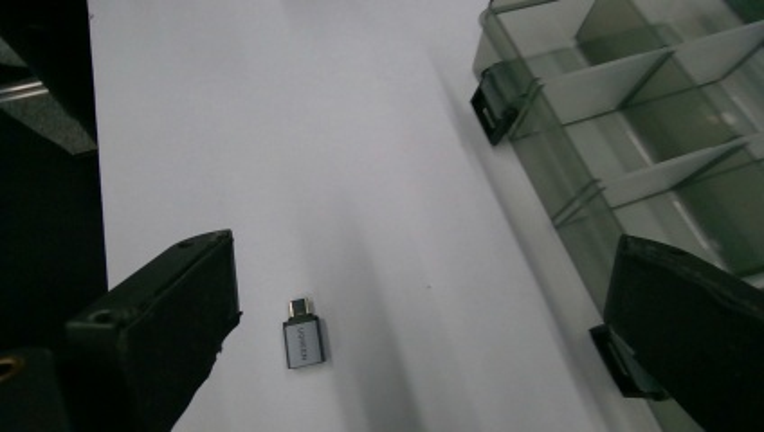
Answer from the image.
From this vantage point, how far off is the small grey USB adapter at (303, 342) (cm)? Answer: roughly 15.3 centimeters
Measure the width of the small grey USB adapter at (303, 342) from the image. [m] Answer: roughly 0.013 meters
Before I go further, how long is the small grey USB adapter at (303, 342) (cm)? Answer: roughly 2.6 centimeters
